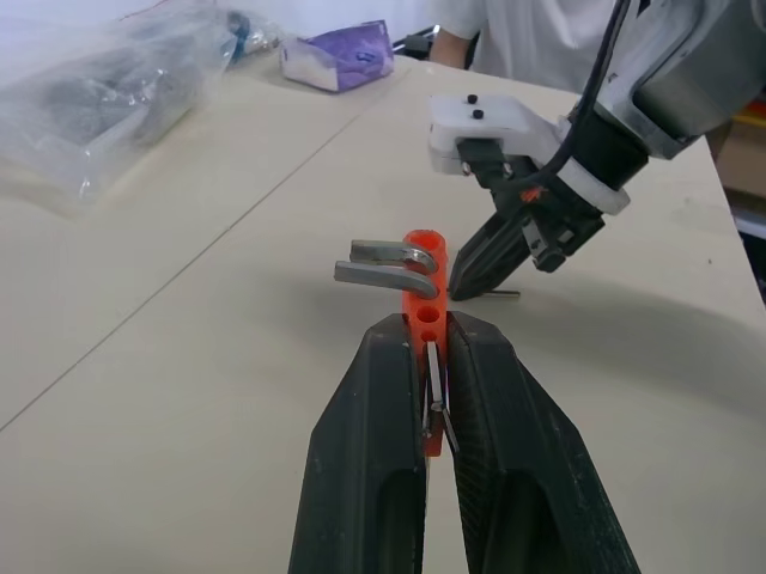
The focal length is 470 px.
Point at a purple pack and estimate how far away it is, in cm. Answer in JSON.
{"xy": [339, 60], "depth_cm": 52.2}
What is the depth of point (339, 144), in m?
0.447
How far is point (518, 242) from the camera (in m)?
0.261
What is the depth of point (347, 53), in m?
0.533
